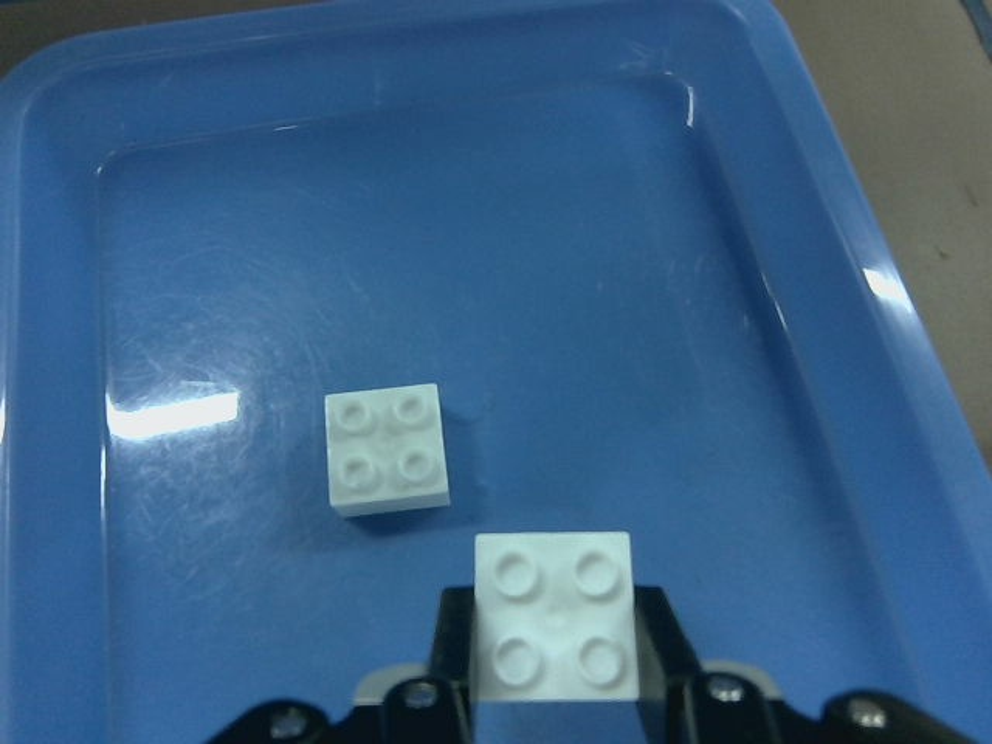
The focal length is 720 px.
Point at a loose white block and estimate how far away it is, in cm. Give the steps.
Position in the image: (388, 448)
Opposite edges: (328, 457), (443, 444)
Size in pixels = √((443 − 328)² + (457 − 444)²) = 116 px
Actual size ≈ 3.2 cm
Depth = focal length × actual size / size in pixels = 720 × 3.2 / 116 = 19.9 cm
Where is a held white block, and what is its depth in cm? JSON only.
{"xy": [554, 617], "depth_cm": 14.4}
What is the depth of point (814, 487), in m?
0.220
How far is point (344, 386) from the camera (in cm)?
22.7
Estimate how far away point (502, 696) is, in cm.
13.9
